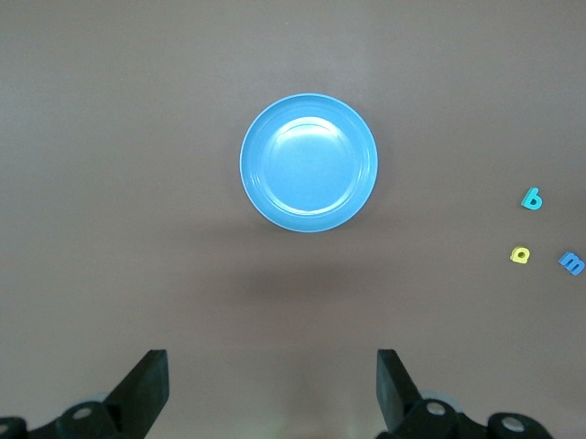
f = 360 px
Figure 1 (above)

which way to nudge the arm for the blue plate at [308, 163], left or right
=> right
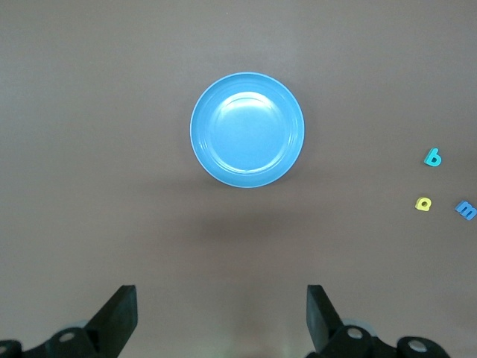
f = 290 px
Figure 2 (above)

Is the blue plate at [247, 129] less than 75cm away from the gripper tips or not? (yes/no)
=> yes
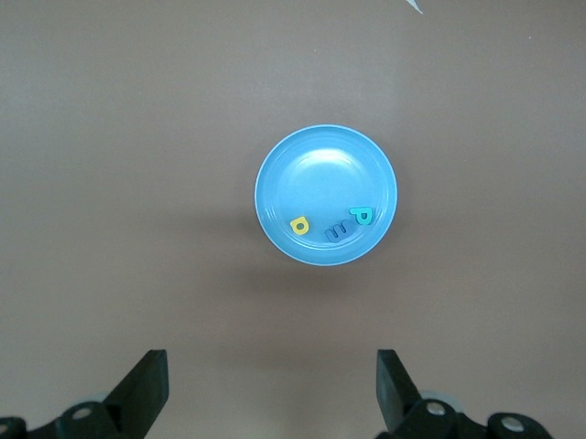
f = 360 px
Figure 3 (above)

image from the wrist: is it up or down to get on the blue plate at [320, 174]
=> up
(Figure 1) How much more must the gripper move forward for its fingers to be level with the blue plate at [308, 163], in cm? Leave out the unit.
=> 37
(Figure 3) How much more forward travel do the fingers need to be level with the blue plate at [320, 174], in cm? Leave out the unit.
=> 35
